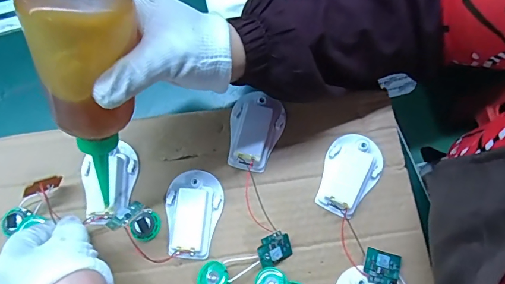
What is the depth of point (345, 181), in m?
0.339
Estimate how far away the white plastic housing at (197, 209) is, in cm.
33.7
